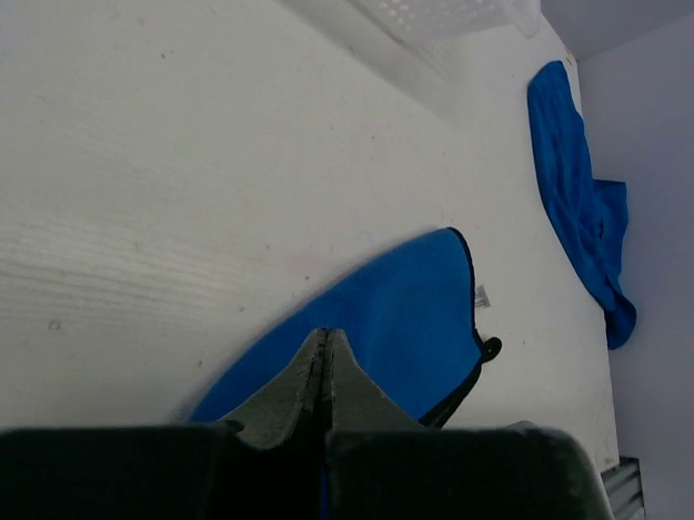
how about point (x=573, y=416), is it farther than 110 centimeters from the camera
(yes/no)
No.

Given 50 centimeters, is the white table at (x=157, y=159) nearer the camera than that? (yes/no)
Yes.

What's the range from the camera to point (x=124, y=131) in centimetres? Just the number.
20.6

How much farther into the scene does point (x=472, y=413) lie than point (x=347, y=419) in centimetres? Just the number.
30.2

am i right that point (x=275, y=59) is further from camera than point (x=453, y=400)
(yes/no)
No.

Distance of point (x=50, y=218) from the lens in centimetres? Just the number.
18.0

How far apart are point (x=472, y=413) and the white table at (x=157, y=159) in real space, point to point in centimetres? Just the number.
32.0

